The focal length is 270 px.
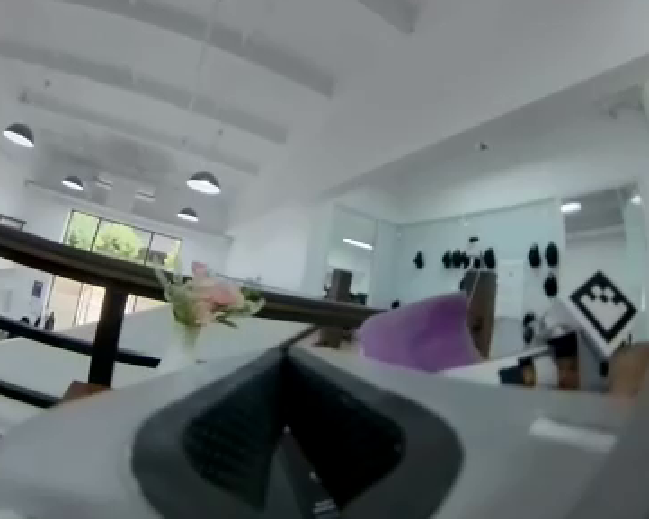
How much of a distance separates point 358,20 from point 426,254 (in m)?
3.61

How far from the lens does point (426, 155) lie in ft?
7.95

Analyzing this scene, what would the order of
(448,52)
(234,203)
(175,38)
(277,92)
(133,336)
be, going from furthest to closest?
(234,203), (277,92), (175,38), (448,52), (133,336)

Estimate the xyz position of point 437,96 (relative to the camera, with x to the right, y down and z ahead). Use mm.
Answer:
(1090, -1445, 2183)

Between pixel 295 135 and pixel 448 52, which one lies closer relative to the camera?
pixel 448 52

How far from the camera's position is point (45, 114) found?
313.7 centimetres

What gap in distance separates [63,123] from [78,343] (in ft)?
19.86

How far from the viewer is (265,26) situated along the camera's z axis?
2517 mm

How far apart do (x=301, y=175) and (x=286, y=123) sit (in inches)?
45.44

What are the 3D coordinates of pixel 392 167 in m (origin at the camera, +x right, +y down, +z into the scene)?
(0.740, -0.946, 2.768)

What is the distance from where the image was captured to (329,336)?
252.7 centimetres

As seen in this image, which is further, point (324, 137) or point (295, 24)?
point (324, 137)

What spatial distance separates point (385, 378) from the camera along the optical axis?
86 mm

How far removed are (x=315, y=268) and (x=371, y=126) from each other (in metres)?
2.10

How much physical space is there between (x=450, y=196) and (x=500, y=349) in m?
2.34

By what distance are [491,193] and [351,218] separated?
227.4 cm

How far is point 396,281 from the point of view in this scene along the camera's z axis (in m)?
5.00

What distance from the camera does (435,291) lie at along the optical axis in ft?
14.23

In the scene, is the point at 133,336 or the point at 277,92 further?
the point at 277,92

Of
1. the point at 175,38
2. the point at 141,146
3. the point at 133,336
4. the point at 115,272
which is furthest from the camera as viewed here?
the point at 141,146

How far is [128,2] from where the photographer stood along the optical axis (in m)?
1.89

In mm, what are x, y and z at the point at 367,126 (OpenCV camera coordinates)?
(549, -1544, 2982)

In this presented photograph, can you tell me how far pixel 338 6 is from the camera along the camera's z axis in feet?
7.38
